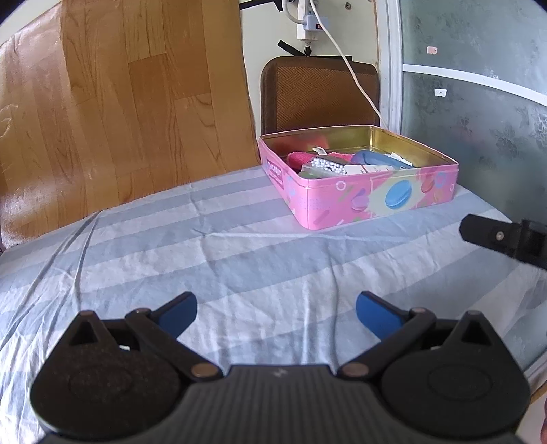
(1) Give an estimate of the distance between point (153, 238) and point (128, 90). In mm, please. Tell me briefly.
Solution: roughly 356 millimetres
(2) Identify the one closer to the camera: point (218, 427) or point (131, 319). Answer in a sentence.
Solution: Point (218, 427) is nearer the lens.
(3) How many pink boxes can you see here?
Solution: Just one
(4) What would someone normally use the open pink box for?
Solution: It is used for storing and carrying small items.
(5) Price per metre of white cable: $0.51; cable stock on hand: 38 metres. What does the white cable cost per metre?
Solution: $0.51 per metre
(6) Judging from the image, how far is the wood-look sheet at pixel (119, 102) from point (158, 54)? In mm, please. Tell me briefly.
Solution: Estimated: 134 millimetres.
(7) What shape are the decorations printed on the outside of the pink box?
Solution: Round or oval spots
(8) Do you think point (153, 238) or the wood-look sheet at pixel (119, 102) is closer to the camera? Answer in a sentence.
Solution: Pretty sure it's point (153, 238).
